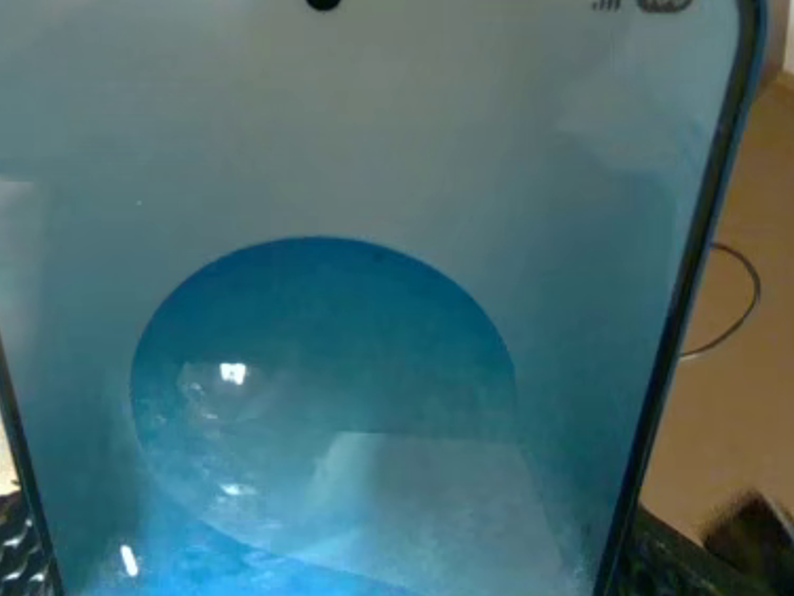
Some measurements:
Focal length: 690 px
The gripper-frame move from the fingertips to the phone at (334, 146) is one millimetre right, fifty-six millimetres up and five millimetres back.
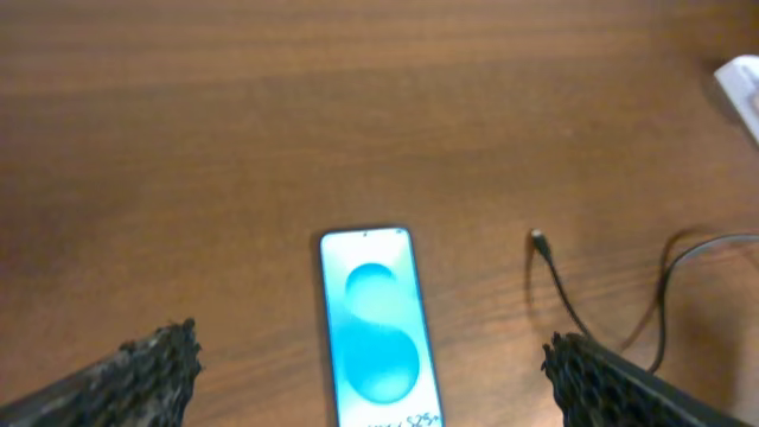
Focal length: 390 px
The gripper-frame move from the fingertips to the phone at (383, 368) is three millimetres right, one hundred fifty-four millimetres down and one hundred thirty-three millimetres forward.
